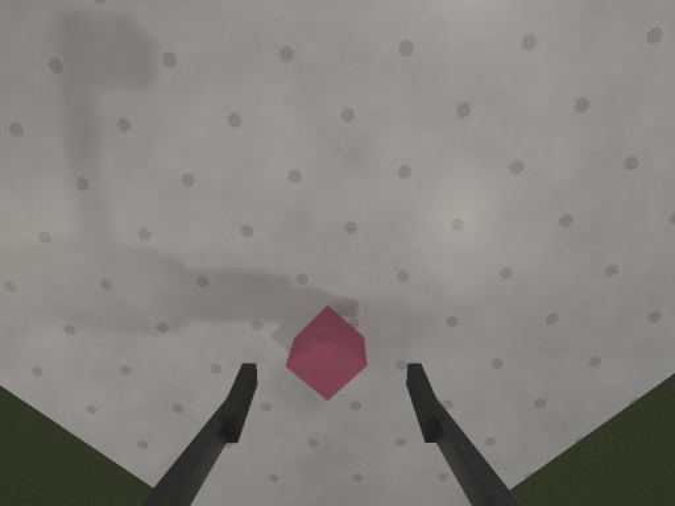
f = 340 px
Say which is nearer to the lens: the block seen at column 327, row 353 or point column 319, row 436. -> It's the block seen at column 327, row 353.
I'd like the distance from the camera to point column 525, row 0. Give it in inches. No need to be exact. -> About 8 inches from the camera.
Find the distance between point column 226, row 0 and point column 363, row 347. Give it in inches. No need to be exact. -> Looks like 10 inches.
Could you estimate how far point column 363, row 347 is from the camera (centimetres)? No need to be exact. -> The depth is 25 centimetres.
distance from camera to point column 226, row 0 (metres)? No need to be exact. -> Looks like 0.21 metres.
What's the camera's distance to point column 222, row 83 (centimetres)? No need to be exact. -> The camera is 22 centimetres from point column 222, row 83.
